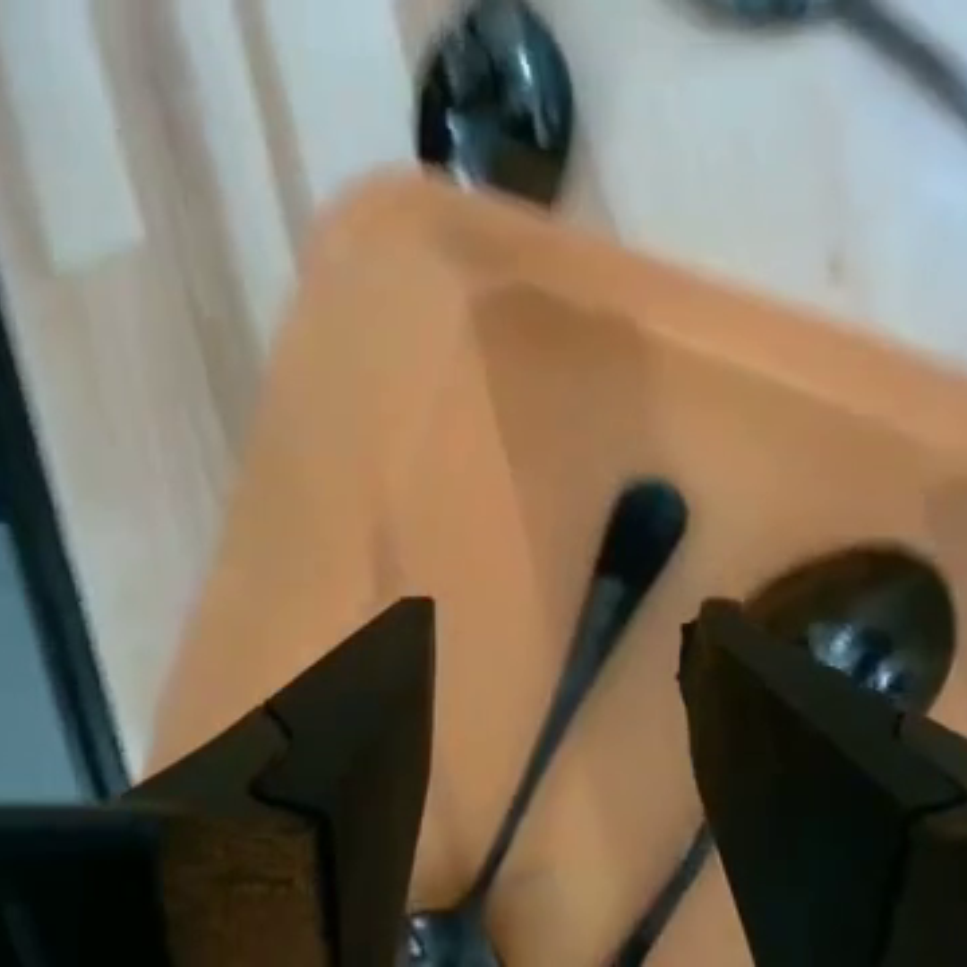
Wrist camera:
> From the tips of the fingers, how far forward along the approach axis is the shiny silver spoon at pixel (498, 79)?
5.0 inches.
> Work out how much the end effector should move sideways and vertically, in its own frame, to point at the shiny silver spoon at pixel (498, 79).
Left 0.2 inches and up 2.9 inches.
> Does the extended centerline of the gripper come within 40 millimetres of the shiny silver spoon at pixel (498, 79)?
No.
